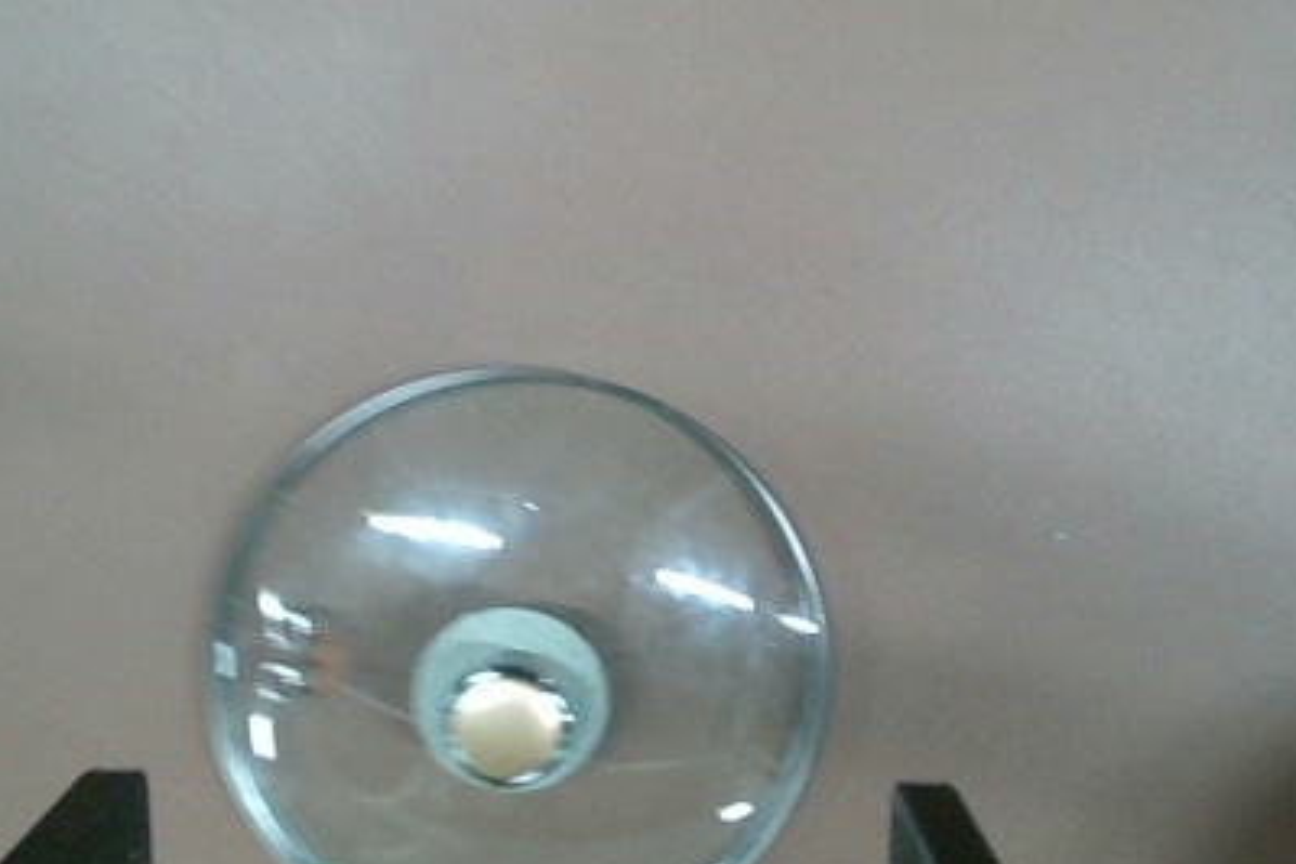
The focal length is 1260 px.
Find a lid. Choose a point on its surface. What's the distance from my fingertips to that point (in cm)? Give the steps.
Where the fingertips would meet: at (522, 850), depth: about 16.4 cm
Lid: at (511, 664), depth: about 45.5 cm
Ahead = object depth - fingertip depth = 45.5 - 16.4 = 29.1 cm
Right of the fingertips: about -2.2 cm
Down from the fingertips: about 4.2 cm
Distance = sqrt(ahead^2 + right^2 + down^2) = sqrt(29.1^2 + (-2.2)^2 + 4.2^2) = 29.5 cm
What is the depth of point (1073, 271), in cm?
48.9
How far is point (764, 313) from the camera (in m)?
0.487
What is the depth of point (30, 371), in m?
0.483
